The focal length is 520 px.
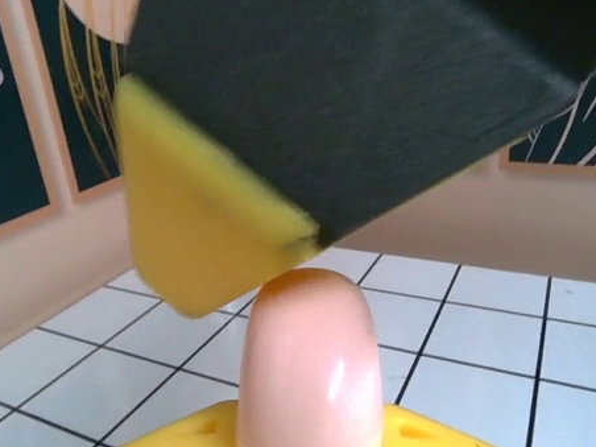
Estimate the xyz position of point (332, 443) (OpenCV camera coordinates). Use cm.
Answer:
(0.4, 2.7, 6.4)

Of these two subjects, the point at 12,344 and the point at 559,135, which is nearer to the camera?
the point at 12,344

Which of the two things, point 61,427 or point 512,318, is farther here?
point 512,318

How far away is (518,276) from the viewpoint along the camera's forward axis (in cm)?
59.5

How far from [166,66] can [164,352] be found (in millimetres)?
480

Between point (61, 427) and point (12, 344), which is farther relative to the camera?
point (12, 344)

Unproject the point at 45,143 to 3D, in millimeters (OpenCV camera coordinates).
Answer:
(-289, -92, 599)

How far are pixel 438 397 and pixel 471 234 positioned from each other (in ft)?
1.048

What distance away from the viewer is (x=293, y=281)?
0.259ft

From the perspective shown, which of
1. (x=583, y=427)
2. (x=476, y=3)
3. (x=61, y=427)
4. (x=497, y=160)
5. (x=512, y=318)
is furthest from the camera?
(x=497, y=160)

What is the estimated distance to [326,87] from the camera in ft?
0.199

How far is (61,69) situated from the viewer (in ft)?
1.997

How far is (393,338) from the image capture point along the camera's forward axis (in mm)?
500

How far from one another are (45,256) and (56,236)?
27mm

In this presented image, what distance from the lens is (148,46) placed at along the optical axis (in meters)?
0.066

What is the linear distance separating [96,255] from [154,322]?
0.170m

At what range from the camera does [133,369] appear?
484mm

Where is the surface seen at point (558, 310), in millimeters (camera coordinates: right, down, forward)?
(264, 88, 522)

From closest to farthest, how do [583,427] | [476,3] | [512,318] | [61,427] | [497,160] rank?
[476,3] → [583,427] → [61,427] → [512,318] → [497,160]

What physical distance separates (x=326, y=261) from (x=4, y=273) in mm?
370

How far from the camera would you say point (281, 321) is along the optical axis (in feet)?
0.238

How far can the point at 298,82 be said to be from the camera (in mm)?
61
